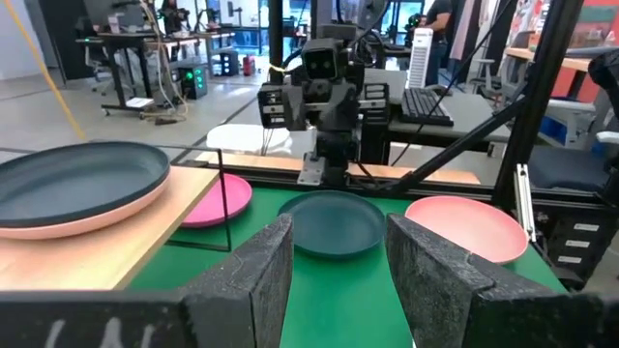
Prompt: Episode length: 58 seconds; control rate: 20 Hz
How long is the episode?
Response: 58 seconds

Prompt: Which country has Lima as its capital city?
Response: Lima is the capital of Peru.

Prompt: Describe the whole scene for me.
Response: A dark two-fingered gripper is held over a green work surface with pink and dark plates on it, and more plates are stacked on a wooden surface to the left. Behind the work surface there is black robotic equipment on a frame. The background is a busy workspace with desks, chairs, cables and a keyboard.

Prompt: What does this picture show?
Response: It shows a gripper's view of several plates on and around a green work surface in a lab-like room.

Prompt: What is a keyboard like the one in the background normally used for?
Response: It is used for typing text and commands into a computer.

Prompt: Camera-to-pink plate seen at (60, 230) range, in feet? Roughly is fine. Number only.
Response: 1

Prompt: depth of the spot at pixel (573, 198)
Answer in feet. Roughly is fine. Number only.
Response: 2

